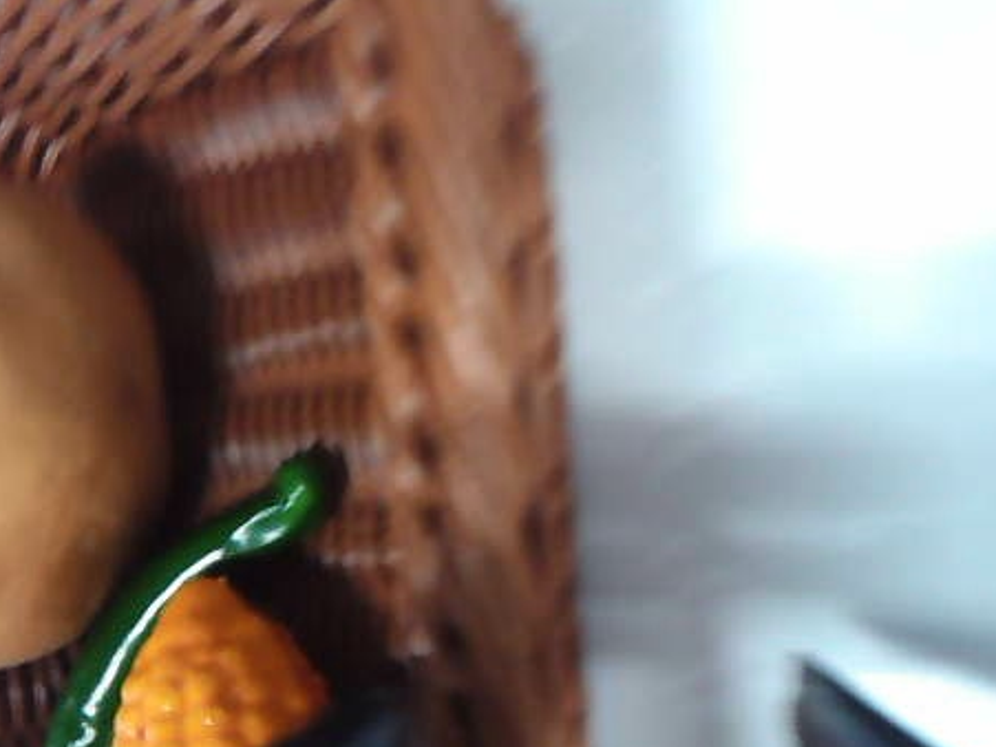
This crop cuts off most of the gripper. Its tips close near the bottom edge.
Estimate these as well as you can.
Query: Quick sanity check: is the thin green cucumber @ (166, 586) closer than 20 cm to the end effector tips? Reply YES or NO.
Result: YES
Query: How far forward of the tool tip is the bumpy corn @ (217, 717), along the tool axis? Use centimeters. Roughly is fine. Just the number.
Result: 3
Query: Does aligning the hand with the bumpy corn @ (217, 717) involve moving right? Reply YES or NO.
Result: NO
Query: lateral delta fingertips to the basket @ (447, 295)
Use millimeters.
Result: 18 left
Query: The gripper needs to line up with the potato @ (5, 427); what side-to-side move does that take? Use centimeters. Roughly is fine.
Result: 10 left
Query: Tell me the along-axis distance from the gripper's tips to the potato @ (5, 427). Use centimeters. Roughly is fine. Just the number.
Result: 5
